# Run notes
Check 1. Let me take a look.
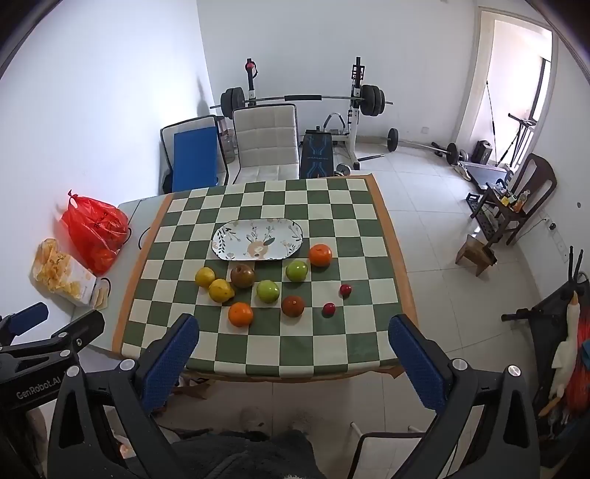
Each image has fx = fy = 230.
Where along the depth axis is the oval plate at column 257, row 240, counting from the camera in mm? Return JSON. {"estimate_mm": 678}
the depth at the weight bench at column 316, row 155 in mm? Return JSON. {"estimate_mm": 1906}
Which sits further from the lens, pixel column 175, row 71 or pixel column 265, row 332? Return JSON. {"estimate": "pixel column 175, row 71"}
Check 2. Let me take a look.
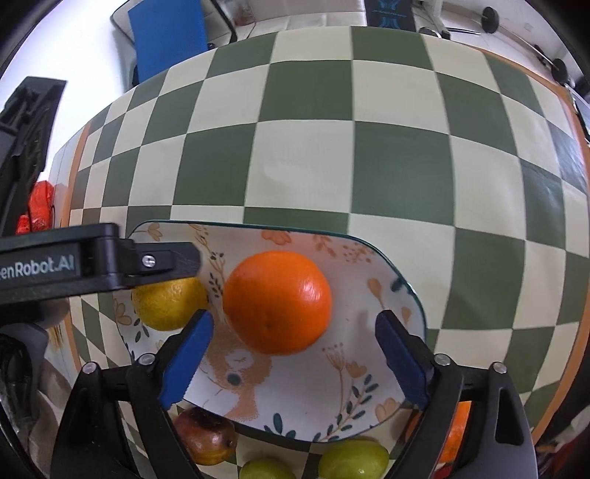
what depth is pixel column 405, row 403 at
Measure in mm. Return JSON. {"estimate_mm": 136}
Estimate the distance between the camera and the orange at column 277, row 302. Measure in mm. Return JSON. {"estimate_mm": 108}
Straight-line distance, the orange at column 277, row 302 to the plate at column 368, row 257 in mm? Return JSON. {"estimate_mm": 56}
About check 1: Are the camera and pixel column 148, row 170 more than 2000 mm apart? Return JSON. {"estimate": false}
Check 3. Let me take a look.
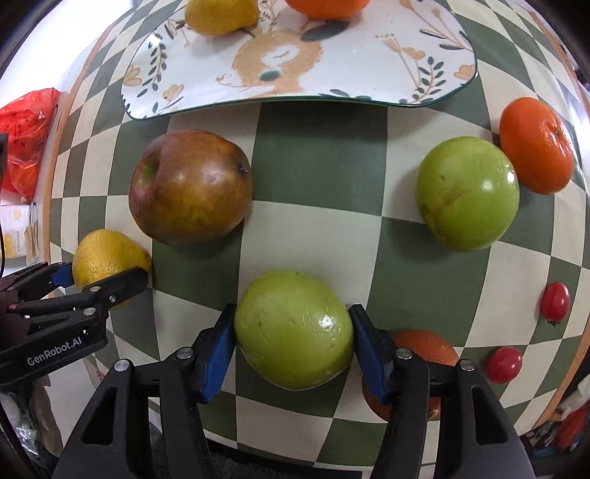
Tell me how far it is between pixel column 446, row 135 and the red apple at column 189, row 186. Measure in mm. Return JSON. {"estimate_mm": 142}
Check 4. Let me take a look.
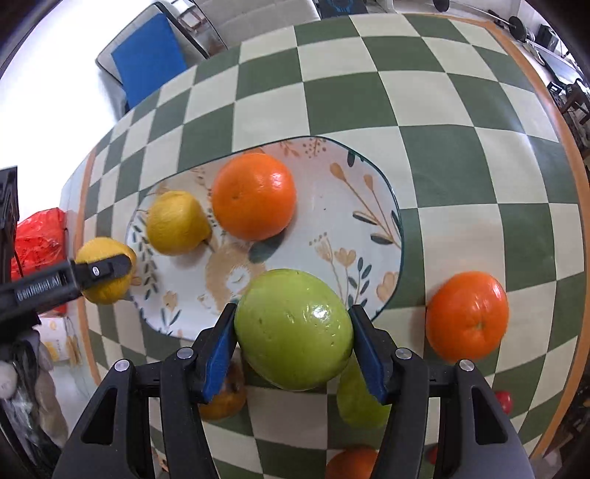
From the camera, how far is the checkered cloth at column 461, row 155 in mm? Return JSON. {"estimate_mm": 139}
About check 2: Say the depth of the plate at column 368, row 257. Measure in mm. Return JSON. {"estimate_mm": 122}
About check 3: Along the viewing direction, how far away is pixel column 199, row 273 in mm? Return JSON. {"estimate_mm": 143}
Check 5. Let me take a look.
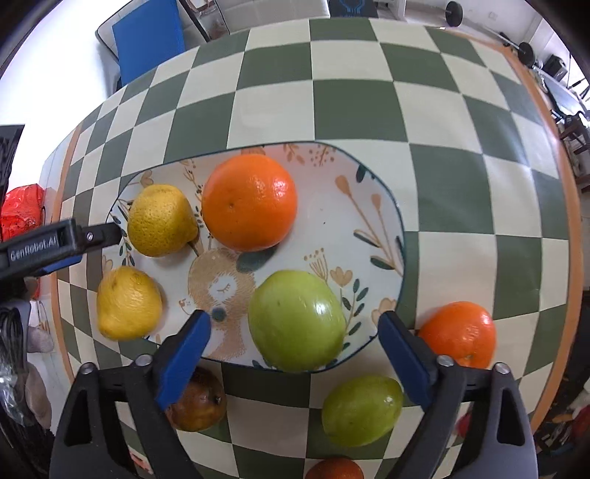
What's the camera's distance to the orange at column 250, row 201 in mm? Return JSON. {"estimate_mm": 117}
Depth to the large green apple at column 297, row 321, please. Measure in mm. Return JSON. {"estimate_mm": 109}
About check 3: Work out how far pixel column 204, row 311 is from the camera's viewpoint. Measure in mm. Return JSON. {"estimate_mm": 146}
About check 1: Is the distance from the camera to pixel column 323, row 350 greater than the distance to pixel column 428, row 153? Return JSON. {"estimate": false}
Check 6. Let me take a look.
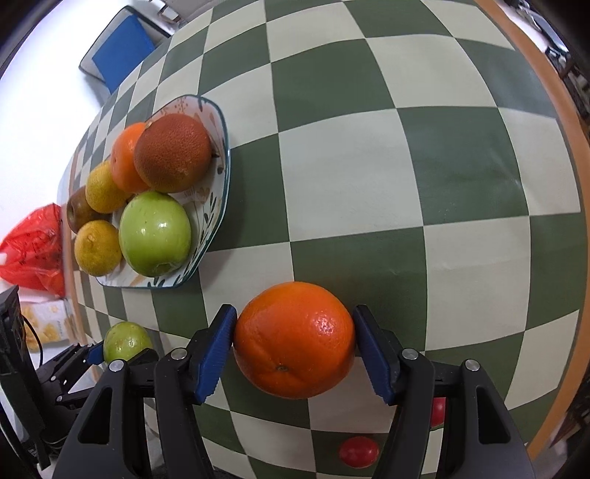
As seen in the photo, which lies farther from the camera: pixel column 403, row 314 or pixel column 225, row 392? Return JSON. {"estimate": "pixel column 225, row 392"}
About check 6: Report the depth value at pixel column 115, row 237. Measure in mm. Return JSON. {"estimate_mm": 172}
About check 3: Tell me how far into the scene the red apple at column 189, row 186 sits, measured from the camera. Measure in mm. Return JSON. {"estimate_mm": 81}
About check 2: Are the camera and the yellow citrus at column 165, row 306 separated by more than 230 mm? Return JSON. {"estimate": false}
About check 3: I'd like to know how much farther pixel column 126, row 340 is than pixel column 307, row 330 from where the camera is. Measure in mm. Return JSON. {"estimate_mm": 89}
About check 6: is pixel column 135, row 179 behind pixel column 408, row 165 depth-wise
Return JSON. {"estimate": true}
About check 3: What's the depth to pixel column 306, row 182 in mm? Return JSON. {"estimate_mm": 123}
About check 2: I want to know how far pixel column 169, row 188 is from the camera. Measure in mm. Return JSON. {"estimate_mm": 189}
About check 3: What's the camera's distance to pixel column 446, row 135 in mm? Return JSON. {"estimate_mm": 101}
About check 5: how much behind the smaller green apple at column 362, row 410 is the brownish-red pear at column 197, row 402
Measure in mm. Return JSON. {"estimate_mm": 20}
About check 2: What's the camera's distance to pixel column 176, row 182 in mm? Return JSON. {"estimate_mm": 187}
